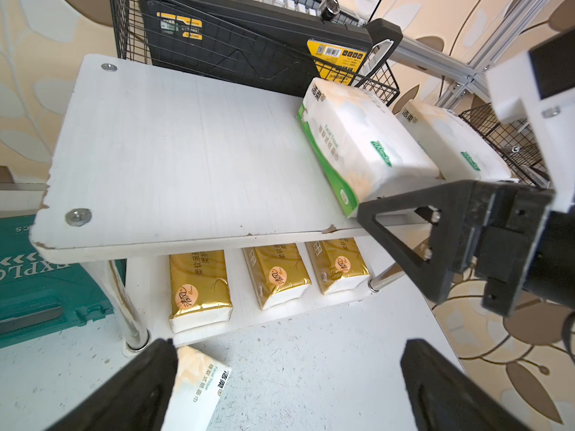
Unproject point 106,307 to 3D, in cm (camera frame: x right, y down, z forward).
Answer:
(-28.4, 13.6, 38.2)

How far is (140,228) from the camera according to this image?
0.490 feet

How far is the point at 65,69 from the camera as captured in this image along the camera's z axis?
1.230 feet

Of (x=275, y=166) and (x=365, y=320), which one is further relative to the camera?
(x=365, y=320)

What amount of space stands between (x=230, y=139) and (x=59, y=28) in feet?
1.095

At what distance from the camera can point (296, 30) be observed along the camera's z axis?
0.257m

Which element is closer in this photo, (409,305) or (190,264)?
(190,264)

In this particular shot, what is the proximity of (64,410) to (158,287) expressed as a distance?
178 millimetres

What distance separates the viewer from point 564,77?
0.130 meters

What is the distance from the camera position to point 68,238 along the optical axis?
0.133 meters

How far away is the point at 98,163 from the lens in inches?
6.46

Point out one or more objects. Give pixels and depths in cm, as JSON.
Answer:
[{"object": "white two-tier shelf", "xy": [170, 148], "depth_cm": 19.4}]

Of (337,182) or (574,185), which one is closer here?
(574,185)

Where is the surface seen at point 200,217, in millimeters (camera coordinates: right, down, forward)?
(-60, 1, 168)

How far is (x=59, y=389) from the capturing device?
340mm

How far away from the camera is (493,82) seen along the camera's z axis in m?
0.155

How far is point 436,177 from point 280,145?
148 mm

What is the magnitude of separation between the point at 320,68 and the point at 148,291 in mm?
398
